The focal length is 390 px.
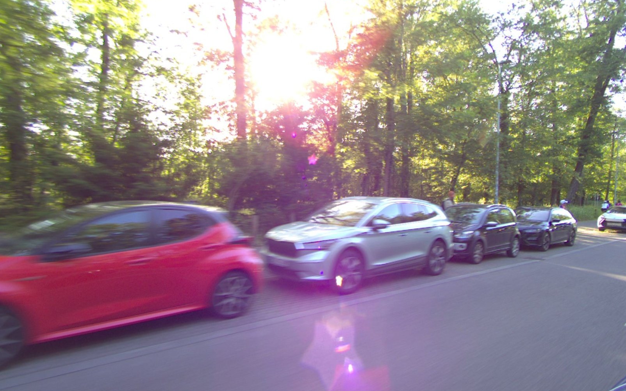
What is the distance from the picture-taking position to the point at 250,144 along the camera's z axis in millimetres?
11227

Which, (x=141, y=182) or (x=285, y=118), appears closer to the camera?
(x=141, y=182)

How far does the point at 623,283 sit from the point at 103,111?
1231 centimetres

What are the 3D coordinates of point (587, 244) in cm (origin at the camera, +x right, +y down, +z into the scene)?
(1038, 180, 1480)

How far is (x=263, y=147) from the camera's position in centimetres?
1157

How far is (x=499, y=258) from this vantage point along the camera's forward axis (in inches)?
427

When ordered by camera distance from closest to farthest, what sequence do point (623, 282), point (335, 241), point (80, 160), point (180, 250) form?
point (180, 250) → point (335, 241) → point (623, 282) → point (80, 160)

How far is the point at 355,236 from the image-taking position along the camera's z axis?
21.8ft

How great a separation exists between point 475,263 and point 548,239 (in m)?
5.15

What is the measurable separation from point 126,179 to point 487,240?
383 inches

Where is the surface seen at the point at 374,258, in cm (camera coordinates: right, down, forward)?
(110, 108, 687)

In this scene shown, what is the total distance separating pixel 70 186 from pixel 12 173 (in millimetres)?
6865

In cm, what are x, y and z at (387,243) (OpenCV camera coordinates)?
(138, 85, 716)

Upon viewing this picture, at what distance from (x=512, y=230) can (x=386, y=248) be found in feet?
20.0

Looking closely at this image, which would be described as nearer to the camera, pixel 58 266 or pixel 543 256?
pixel 58 266

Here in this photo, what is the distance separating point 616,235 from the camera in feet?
62.8

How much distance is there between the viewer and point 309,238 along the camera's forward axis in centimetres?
631

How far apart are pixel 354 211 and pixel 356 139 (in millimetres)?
5764

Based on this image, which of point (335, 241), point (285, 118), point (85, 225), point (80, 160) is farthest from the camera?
point (285, 118)

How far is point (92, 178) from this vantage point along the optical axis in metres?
9.18

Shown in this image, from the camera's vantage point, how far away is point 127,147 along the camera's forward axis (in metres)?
9.13

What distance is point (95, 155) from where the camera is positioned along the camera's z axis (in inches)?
378

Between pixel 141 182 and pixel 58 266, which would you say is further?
pixel 141 182
